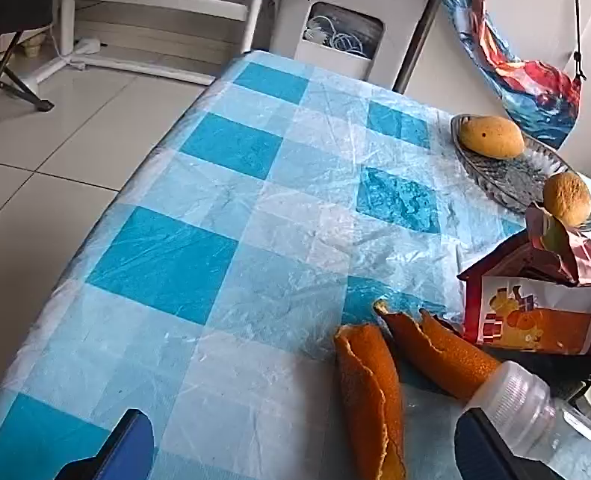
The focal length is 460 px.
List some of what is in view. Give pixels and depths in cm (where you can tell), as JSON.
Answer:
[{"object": "glass dish", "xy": [512, 166]}, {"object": "blue-checked table", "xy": [185, 272], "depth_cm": 19.6}]

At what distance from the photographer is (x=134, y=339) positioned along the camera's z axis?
164 millimetres

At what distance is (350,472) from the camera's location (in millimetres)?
146

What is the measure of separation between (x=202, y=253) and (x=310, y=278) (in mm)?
51

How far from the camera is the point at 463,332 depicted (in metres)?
0.184

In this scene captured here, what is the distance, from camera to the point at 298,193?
0.262 metres

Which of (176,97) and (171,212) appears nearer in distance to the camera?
(171,212)

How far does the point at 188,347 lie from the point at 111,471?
87mm

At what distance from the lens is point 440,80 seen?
1153 mm

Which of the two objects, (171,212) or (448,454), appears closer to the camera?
(448,454)

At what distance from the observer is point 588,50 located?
0.998 m

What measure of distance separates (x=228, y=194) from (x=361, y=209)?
78 millimetres

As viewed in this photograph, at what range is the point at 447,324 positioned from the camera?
0.663ft

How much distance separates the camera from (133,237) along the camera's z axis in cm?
20.2

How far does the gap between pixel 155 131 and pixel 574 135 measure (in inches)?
45.93

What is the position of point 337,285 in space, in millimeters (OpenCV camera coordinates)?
(19, 21, 213)

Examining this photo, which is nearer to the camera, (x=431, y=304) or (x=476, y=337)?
(x=476, y=337)

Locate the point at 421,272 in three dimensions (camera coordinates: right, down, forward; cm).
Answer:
(6.7, 1.7, 23.8)
